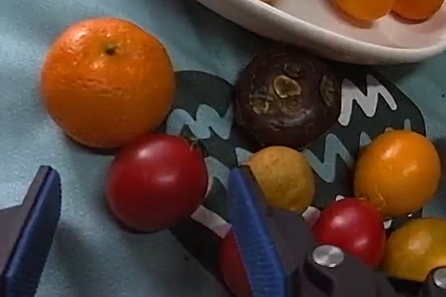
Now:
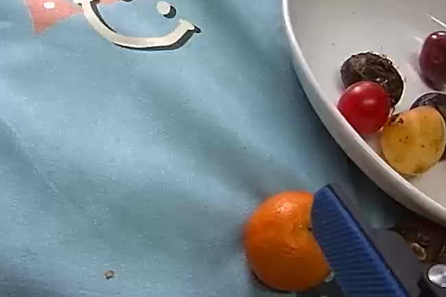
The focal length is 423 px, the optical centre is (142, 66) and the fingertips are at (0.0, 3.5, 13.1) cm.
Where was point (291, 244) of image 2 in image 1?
[86, 74]
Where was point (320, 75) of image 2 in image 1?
out of view
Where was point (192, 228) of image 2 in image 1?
out of view
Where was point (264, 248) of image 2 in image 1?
[58, 90]
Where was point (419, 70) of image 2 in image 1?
out of view
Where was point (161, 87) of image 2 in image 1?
out of view
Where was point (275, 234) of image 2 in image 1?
[65, 67]
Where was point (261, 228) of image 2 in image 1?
[50, 67]
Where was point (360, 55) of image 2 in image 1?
out of view
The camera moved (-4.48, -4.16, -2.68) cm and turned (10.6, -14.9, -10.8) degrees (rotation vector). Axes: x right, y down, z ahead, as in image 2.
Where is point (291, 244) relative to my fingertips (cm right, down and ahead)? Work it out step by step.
In image 1: (86, 74)
Lens distortion: too large to triangulate
Estimated depth: about 15.0 cm
Right of the camera: about 5.9 cm
Down from the camera: about 7.1 cm
Offset = (right, down, depth) - fingertips = (5.9, 7.1, 15.0) - (0.0, 3.5, 13.1) = (5.9, 3.6, 1.9) cm
Between the fingers? no
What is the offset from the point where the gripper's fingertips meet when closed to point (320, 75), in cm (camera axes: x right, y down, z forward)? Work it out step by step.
In image 1: out of view, so can't triangulate
Estimated depth: about 24.8 cm
Right of the camera: about 11.1 cm
Down from the camera: about 0.6 cm
Offset = (right, down, depth) - fingertips = (11.1, 0.6, 24.8) - (0.0, 3.5, 13.1) = (11.1, -2.9, 11.7) cm
Between the fingers? no
